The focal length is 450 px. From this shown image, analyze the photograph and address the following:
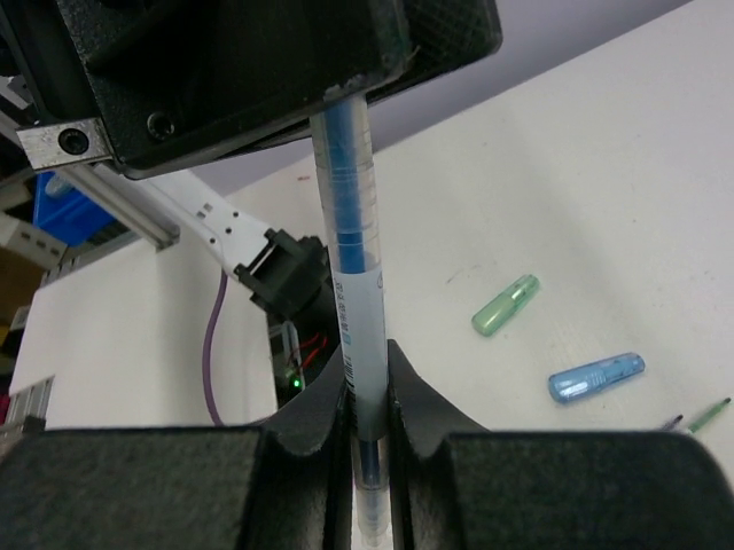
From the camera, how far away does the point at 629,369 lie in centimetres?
40.5

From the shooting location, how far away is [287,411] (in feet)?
0.283

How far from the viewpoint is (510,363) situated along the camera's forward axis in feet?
1.498

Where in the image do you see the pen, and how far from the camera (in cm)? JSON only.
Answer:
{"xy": [350, 229], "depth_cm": 8.5}

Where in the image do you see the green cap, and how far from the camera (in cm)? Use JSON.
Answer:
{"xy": [505, 305], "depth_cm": 47.7}

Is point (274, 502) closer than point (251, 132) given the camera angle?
Yes

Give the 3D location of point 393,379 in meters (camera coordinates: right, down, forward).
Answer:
(0.004, 0.023, 0.104)

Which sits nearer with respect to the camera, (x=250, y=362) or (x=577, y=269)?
(x=577, y=269)

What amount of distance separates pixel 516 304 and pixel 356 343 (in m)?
0.410

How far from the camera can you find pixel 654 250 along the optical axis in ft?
1.507

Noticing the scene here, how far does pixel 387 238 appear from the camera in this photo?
59.6cm

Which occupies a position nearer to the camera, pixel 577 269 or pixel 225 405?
pixel 577 269

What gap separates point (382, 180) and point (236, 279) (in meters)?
0.293

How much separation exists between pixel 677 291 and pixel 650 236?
6.7cm

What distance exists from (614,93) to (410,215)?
0.306m

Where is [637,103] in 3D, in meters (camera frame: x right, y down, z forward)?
(0.324, -0.222, 0.555)

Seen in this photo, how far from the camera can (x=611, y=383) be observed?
16.05 inches

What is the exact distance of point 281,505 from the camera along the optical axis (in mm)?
40

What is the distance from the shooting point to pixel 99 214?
2.959 ft
